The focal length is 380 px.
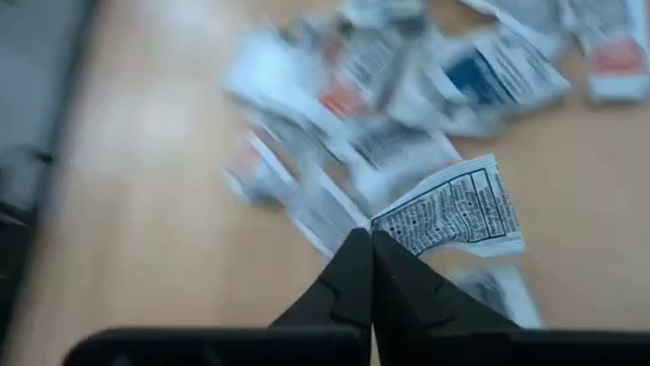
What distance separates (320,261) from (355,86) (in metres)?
0.090

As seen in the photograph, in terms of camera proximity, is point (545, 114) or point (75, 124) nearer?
point (545, 114)

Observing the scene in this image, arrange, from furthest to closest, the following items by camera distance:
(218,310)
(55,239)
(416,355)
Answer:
1. (55,239)
2. (218,310)
3. (416,355)

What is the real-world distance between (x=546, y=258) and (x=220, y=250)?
0.539ft

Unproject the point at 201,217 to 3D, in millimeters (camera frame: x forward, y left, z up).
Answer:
(233, 74, -21)

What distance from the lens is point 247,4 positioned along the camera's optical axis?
10.58 inches

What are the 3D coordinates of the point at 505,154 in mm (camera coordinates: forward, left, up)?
(166, -79, 12)

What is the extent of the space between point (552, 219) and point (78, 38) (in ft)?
1.356

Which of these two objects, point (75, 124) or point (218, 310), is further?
point (75, 124)

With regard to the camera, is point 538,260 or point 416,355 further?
point 538,260

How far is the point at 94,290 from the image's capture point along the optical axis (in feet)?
0.842

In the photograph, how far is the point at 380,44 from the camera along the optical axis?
7.93 inches

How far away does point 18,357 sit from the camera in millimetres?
271

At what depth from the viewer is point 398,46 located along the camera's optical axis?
0.650 feet

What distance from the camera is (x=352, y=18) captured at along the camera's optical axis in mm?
217

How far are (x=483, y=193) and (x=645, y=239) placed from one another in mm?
75

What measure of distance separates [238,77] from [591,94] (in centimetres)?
19.1

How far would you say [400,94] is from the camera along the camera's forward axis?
19.0 centimetres

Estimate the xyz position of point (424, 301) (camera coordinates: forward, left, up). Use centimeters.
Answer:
(6.6, -1.8, -2.1)

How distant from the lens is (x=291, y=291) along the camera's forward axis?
192mm

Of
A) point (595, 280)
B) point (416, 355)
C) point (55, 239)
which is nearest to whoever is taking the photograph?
point (416, 355)

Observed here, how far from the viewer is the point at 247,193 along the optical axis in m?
0.217

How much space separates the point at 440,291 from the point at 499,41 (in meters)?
0.141
